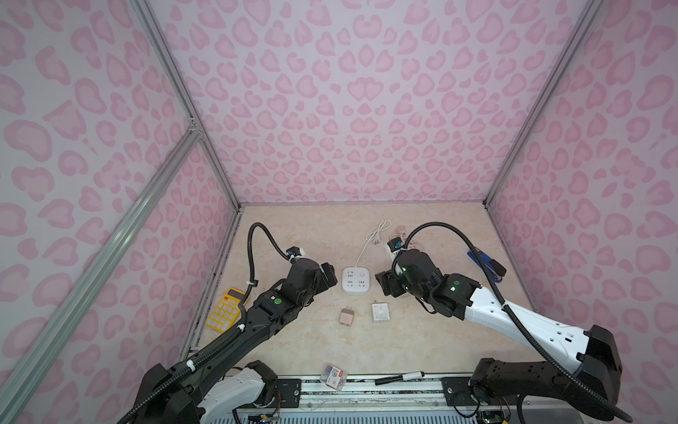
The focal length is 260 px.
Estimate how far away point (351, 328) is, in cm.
86.9
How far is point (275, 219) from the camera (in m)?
1.187
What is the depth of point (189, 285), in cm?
93.7
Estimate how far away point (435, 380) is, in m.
0.783
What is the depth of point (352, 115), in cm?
95.4
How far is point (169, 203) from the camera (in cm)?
84.3
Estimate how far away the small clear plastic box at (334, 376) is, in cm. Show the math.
True size: about 7.9 cm
Endpoints: (321, 370), (346, 383)
Size in the image = sqrt((346 - 321)^2 + (383 - 370)^2) = 28 px
Depth = focal length * true size / size in the image = 260 * 7.9 / 28 = 73.4 cm
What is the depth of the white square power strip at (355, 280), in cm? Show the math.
True size: about 10.3 cm
Endpoints: (355, 265), (355, 294)
Size in the image = 294 - 265 = 29 px
Depth = focal length * true size / size in the image = 260 * 10.3 / 29 = 92.3 cm
